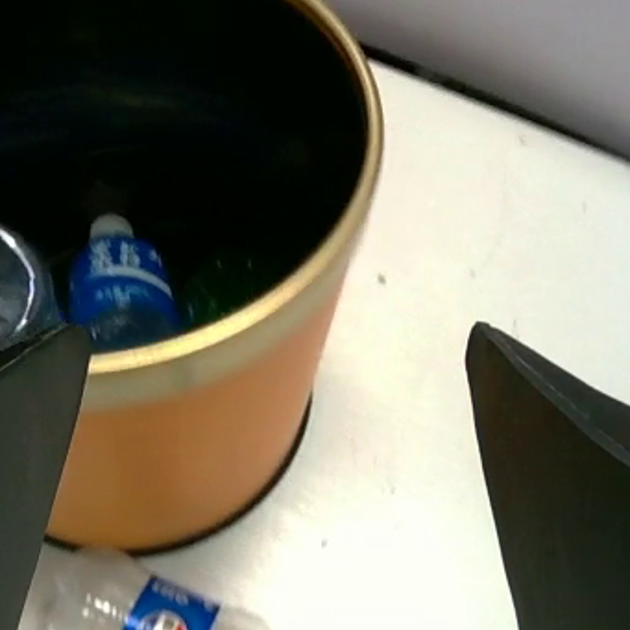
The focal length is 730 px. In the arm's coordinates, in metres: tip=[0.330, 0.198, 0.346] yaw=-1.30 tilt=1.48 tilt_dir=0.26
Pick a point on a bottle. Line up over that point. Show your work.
Bottle: at (122, 298)
Spot straight below the gripper: (233, 606)
Gap right in the image ≈ -0.074 m
Gap up in the image ≈ 0.143 m
Image right, in the arm's axes = (cos(yaw), sin(yaw)) = (cos(-1.30), sin(-1.30)) = (0.267, -0.964)
Image up, in the arm's axes = (-sin(yaw), cos(yaw)) = (0.964, 0.267)
Move = gap right × image right + gap up × image up = -0.074 × (0.267, -0.964) + 0.143 × (0.964, 0.267) = (0.118, 0.110) m
Goal = tip + move = (0.330, 0.198) + (0.118, 0.110) = (0.448, 0.308) m
Distance to move = √(0.118² + 0.110²) = 0.161 m
Lined up before moving (within 0.02 m)? 0.161 ≥ 0.02, so no
